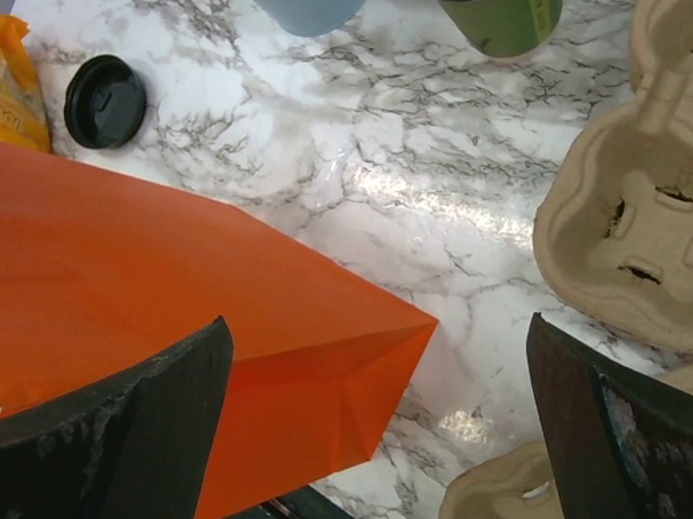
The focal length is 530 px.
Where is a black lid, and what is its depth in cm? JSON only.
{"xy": [106, 94], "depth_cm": 51.2}
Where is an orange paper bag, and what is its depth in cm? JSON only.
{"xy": [96, 267], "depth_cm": 20.6}
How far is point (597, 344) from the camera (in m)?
0.316
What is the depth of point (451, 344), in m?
0.352
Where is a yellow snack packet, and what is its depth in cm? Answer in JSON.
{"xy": [4, 94], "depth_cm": 49.9}
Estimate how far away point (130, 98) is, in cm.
50.4
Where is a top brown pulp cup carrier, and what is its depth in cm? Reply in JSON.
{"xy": [676, 223], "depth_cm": 26.8}
